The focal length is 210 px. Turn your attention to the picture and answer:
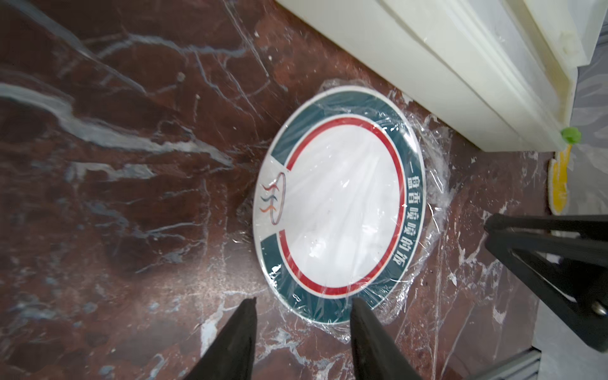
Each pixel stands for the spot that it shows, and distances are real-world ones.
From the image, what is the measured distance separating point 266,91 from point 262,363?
0.20m

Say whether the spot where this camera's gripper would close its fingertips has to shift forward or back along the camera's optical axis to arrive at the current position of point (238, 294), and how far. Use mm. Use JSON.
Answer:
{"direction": "forward", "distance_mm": 60}

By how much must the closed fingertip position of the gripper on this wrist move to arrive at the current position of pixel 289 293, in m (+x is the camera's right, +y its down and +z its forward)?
(-0.010, 0.021, 0.061)

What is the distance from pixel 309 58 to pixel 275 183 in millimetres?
98

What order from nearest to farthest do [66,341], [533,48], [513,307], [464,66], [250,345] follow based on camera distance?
[250,345] → [66,341] → [464,66] → [533,48] → [513,307]

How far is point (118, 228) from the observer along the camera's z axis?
4.69 inches

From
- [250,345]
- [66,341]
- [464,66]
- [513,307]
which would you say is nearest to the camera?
[250,345]

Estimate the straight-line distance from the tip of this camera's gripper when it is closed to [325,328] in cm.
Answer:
12.6

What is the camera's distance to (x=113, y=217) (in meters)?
0.12

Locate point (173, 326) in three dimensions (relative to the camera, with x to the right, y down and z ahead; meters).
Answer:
(-0.083, 0.082, 0.136)

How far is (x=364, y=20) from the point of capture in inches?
5.62

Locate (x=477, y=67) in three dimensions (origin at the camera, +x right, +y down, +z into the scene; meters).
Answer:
(0.127, -0.083, 0.154)

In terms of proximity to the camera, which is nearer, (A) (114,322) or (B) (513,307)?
(A) (114,322)

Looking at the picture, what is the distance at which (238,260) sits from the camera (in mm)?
154

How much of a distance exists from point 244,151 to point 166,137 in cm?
4.7

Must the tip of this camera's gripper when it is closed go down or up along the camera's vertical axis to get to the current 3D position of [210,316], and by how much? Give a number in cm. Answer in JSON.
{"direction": "down", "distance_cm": 3.1}

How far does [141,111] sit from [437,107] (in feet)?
0.86

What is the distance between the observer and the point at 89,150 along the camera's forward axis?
0.364 feet

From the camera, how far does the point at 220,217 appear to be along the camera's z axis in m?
0.14

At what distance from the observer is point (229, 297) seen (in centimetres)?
15.2

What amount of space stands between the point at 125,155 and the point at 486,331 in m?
0.54

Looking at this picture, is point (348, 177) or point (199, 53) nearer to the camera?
point (199, 53)

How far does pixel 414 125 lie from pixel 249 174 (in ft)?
0.63

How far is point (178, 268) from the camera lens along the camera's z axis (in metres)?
0.14

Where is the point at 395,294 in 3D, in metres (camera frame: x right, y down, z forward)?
(0.105, 0.111, 0.241)

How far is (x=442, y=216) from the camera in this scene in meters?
0.27
